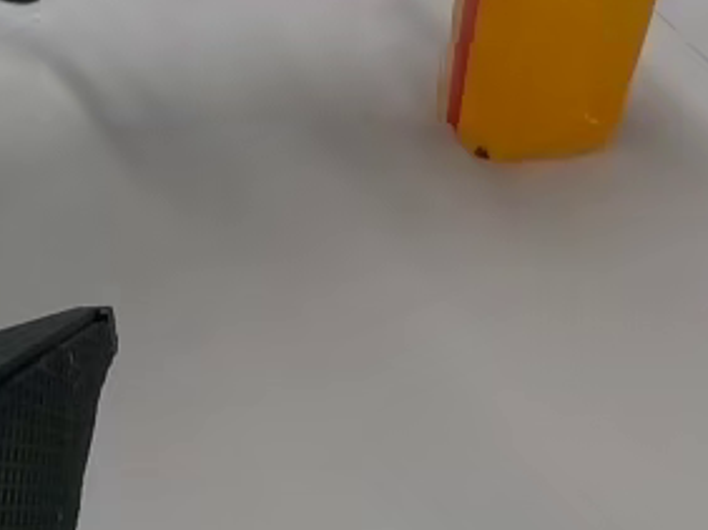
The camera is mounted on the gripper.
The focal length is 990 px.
Of the spot at pixel (69, 267) and the spot at pixel (154, 106), which has the smaller depth?
spot at pixel (69, 267)
Distance of the spot at pixel (48, 149) from the lens? (in centimetres)
32
How far do you reckon the spot at pixel (320, 169) is from the spot at pixel (79, 337)? (in centimetres)
23
Report the depth value at the spot at pixel (79, 337). (in centimetres)
9
Taking 20 cm as the threshold, is the spot at pixel (320, 169) beyond it from the camera?
yes
